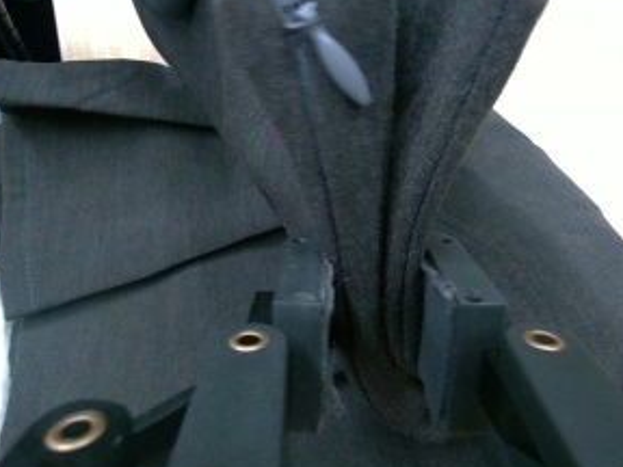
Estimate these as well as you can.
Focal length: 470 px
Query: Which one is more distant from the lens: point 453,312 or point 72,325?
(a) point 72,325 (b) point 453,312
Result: a
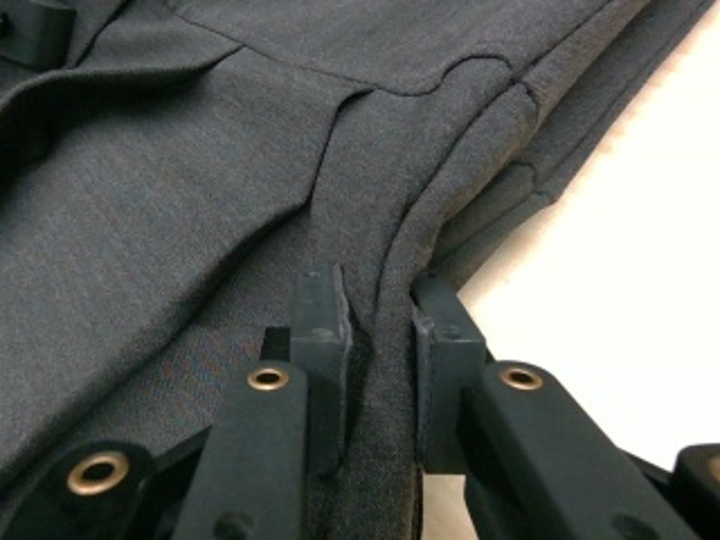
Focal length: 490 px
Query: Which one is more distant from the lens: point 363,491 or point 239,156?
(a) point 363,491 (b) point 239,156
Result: b
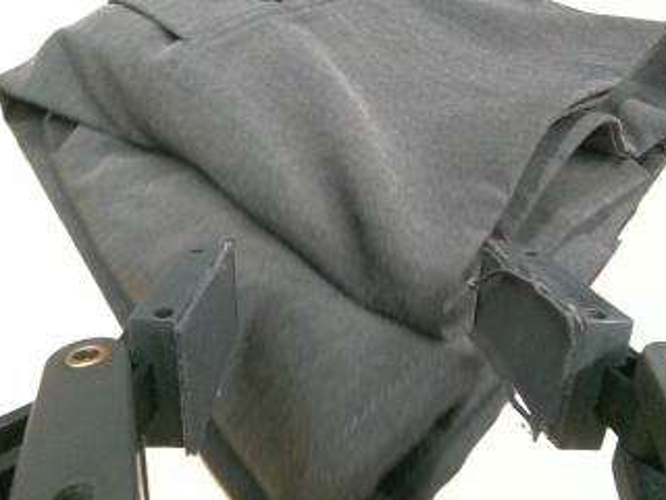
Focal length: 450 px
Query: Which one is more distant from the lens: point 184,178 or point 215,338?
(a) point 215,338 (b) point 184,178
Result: b
